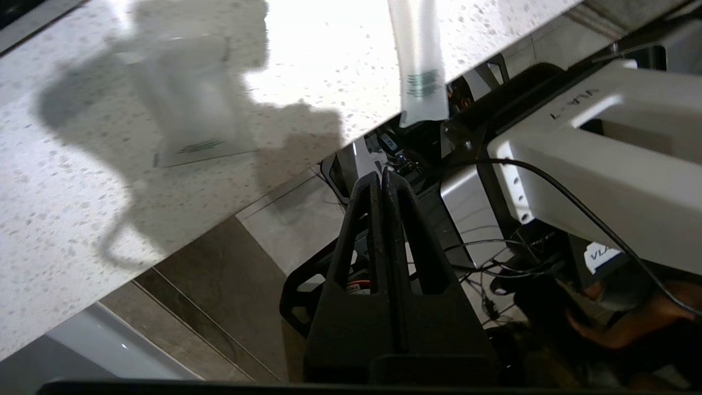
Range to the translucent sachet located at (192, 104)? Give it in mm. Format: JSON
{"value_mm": 231}
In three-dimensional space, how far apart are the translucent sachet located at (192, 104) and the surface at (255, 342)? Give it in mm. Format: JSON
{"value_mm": 725}
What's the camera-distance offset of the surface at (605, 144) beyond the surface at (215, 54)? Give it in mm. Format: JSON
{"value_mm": 95}
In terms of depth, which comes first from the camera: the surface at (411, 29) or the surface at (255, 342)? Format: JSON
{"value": "surface at (411, 29)"}
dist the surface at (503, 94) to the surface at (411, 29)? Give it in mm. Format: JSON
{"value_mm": 295}
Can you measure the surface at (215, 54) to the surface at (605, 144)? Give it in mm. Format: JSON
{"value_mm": 332}
